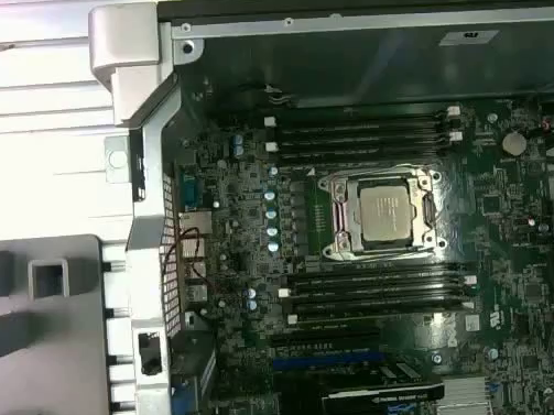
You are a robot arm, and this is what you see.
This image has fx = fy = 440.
Let me know the depth of the spot at <495, 243>. I need it in mm.

359

Need depth of the spot at <138, 283> from the camera. I need it in mm.

200

The spot at <347, 14> and the spot at <19, 68>: how much farther off is the second one? I need it in mm.

161

How far away from the viewer does the spot at <250, 161> sit? I need it in mm.

357

Find the distance between the spot at <56, 138> and the camera. I need it in mm.

374

Compute the depth of the spot at <553, 45> in camera coordinates. I need it in mm.

273

